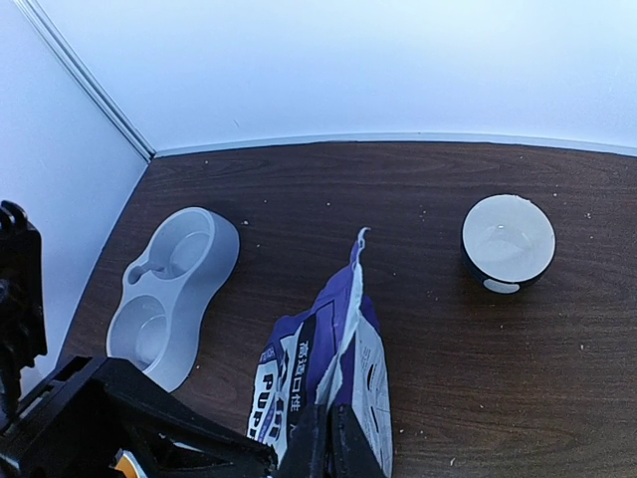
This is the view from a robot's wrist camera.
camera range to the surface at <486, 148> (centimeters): 48.1
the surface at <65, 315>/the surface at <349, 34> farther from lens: surface at <65, 315>
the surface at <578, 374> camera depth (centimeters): 28.3
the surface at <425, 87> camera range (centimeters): 46.6
